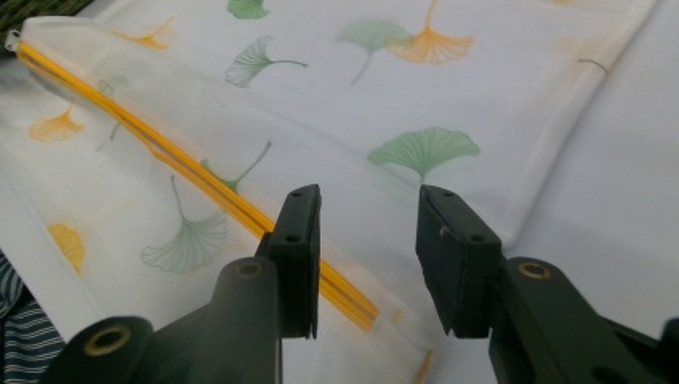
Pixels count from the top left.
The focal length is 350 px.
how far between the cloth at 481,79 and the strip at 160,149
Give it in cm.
20.5
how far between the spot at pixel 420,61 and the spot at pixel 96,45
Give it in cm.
25.6
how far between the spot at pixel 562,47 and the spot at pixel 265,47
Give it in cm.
19.6
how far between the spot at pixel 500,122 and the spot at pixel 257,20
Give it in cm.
20.8
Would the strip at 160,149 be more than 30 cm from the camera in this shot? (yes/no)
No.
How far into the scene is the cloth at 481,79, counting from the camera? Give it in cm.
19.9
